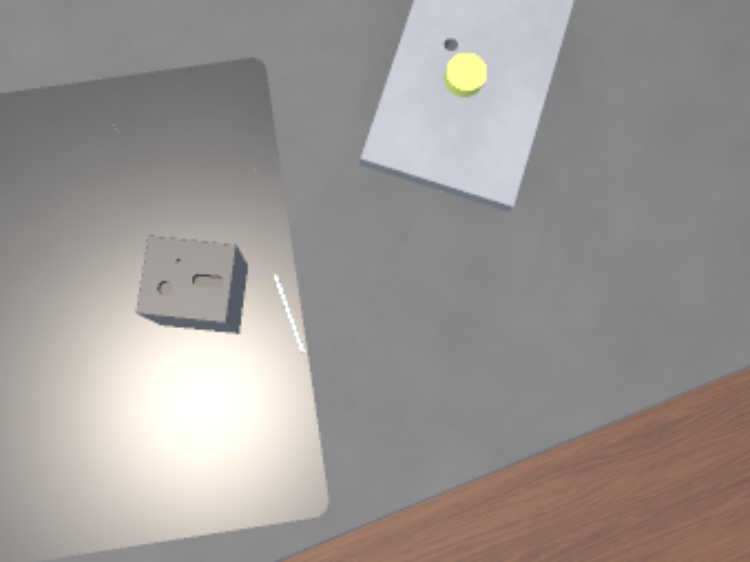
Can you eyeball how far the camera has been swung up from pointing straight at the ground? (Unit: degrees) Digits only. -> 10
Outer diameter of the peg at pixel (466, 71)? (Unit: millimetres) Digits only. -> 32
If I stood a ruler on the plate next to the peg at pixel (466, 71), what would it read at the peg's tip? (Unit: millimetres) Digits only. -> 13
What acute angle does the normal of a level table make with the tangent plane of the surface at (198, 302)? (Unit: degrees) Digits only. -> 90
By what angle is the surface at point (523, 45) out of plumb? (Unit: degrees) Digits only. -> 90
